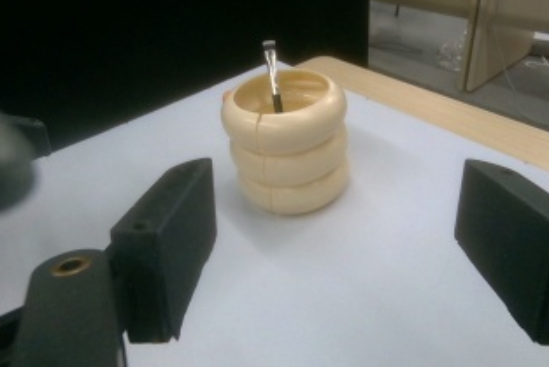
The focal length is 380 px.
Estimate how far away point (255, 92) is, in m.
0.34
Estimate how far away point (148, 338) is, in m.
0.07
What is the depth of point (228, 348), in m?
0.25
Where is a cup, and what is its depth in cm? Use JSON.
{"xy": [286, 144], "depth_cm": 28.6}
